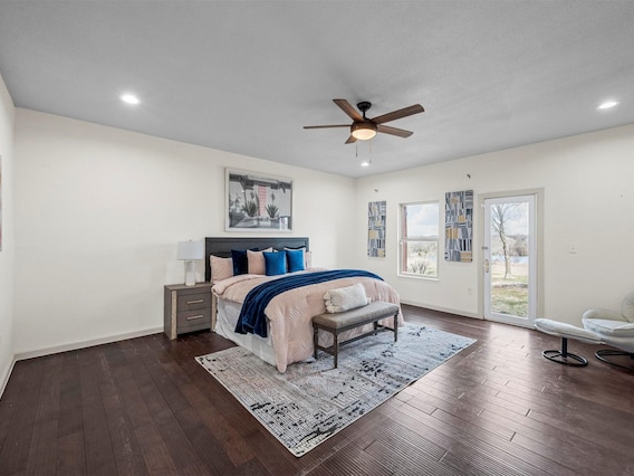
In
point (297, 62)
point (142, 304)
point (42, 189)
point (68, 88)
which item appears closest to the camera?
point (297, 62)

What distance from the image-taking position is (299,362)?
10.4ft

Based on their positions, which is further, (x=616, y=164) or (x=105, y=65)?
(x=616, y=164)

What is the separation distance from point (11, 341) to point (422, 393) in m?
4.09

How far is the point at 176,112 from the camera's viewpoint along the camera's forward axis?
3318mm

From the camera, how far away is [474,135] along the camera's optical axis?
388 centimetres

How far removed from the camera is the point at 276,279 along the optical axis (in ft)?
11.8

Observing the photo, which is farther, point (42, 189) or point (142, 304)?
point (142, 304)

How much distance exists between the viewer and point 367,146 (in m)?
4.43

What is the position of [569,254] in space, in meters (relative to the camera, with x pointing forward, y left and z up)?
(3.89, -3.44, -0.22)

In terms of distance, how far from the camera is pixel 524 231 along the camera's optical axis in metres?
4.34

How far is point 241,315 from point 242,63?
2443 millimetres

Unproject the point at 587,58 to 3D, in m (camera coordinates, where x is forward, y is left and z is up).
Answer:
(2.17, -2.06, 1.36)

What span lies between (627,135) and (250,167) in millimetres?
5172

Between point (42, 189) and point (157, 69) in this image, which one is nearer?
point (157, 69)

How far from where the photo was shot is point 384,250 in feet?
20.4

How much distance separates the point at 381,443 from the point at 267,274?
3016 millimetres

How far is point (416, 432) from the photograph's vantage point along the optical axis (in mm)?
2019

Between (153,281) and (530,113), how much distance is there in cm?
506

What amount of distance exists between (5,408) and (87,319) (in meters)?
1.37

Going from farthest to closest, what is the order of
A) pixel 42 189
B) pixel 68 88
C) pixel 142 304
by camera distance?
pixel 142 304
pixel 42 189
pixel 68 88

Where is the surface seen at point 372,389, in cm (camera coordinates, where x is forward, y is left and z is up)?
(260, -49, -133)

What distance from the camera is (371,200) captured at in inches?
257
